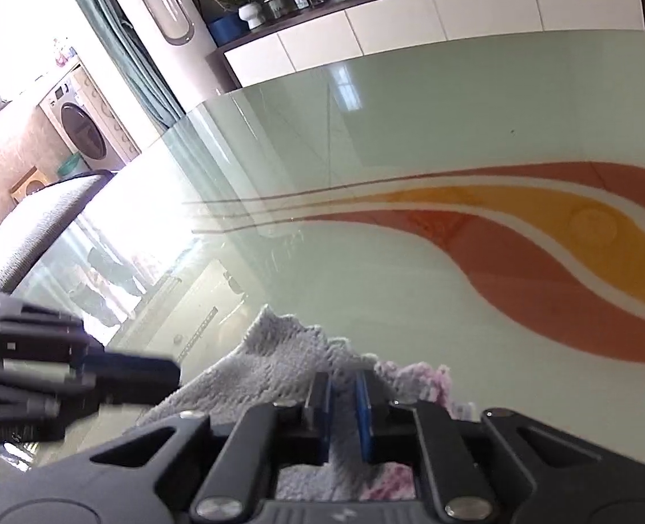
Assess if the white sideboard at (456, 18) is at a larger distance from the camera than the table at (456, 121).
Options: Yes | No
Yes
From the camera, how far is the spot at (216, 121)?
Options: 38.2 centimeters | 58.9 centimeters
58.9 centimeters
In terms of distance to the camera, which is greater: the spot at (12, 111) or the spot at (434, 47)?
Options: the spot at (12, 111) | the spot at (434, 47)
the spot at (12, 111)
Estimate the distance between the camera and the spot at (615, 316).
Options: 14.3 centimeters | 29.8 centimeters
14.3 centimeters
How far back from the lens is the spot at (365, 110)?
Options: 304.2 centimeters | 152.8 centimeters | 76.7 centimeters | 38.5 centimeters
38.5 centimeters
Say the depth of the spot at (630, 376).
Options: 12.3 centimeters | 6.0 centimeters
12.3 centimeters
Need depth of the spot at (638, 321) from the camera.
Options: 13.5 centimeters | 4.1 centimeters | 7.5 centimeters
13.5 centimeters
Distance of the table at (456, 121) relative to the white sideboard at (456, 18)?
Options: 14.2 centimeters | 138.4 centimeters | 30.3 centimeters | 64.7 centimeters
138.4 centimeters
